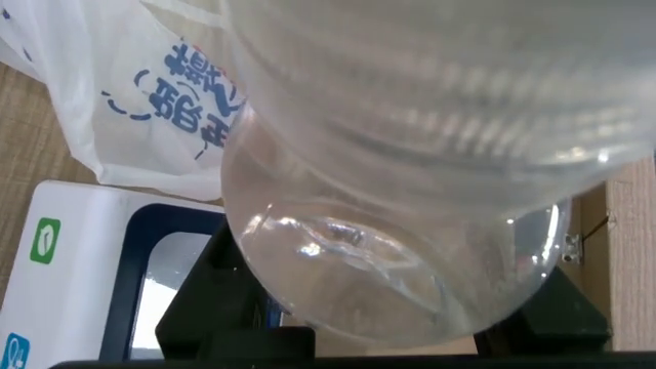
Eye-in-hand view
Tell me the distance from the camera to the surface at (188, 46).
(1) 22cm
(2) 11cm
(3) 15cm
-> (1) 22cm
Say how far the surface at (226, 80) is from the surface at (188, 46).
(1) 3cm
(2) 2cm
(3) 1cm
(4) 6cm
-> (1) 3cm
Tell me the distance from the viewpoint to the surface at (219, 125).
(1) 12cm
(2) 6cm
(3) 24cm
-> (3) 24cm
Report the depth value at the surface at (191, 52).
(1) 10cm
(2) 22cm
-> (2) 22cm
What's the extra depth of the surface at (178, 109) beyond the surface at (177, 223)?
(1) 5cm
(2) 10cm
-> (1) 5cm
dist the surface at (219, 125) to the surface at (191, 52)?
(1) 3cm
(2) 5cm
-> (2) 5cm
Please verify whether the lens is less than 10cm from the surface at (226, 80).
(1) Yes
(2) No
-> (2) No
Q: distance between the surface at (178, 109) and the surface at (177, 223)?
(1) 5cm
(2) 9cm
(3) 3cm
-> (2) 9cm
